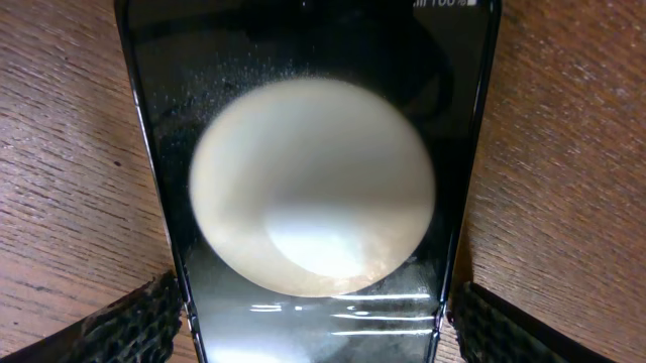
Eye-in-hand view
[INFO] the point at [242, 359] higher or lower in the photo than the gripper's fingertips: lower
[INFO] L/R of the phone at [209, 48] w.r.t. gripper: left
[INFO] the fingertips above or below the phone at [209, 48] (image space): below
